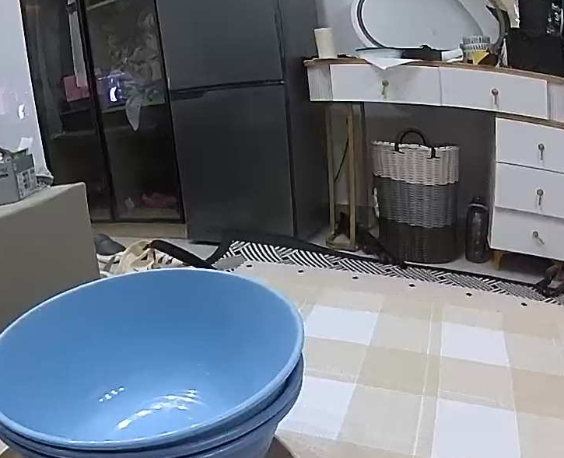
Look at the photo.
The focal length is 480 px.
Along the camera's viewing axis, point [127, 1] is 6.3 feet out.
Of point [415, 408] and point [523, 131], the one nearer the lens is point [415, 408].
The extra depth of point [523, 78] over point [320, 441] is 3.7 feet.
